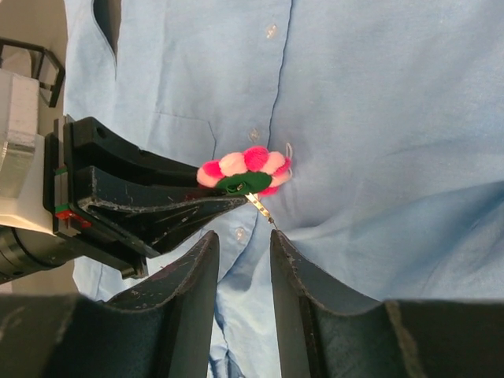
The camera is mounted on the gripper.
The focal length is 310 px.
1. Q: lateral offset of the shirt @ (394,118) from the end effector's fingertips. Report lengths in centimetres. Answer in a sentence.
That's 9.4 cm to the right.
2. gap between jaw tips and the brooch @ (244,167) (centimetres)? Answer in a sentence.
Distance is 6.3 cm.
3. Tell me the along-axis distance from the gripper's tips to the shirt @ (394,118). Report lengths in centimetres. Tell me briefly.
The shirt @ (394,118): 8.0 cm.
